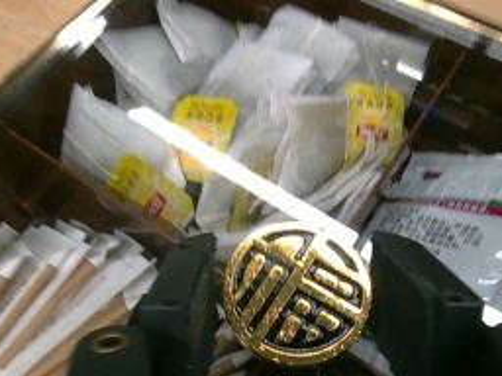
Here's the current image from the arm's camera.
What does the round black-and-gold foil-wrapped disc measure across? In mm, please. No need to be exact. Spell it out. -> Thirty millimetres.
Find the depth of the round black-and-gold foil-wrapped disc. In mm, please. No need to be exact. Spell it out. -> Eighty-eight millimetres.
